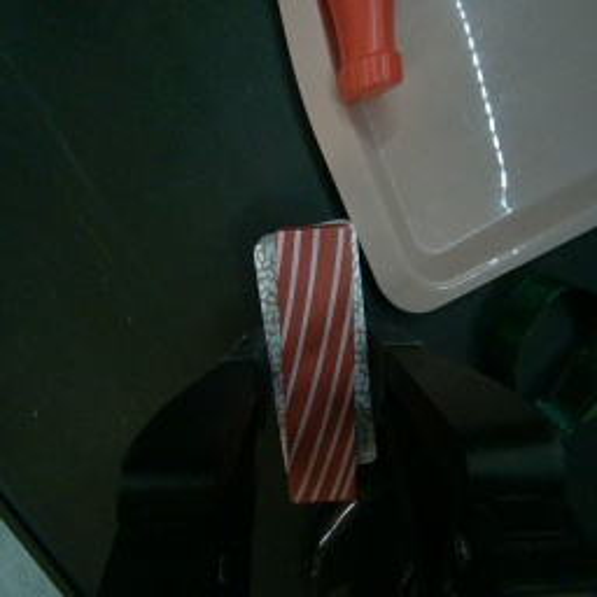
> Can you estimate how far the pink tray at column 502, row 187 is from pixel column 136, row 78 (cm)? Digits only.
14.2
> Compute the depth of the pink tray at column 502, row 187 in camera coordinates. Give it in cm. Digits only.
14.2
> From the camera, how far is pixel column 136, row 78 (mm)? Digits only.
132
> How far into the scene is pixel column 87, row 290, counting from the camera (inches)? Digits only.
5.6
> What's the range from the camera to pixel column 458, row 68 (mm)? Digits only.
136
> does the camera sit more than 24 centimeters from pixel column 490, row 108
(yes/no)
no
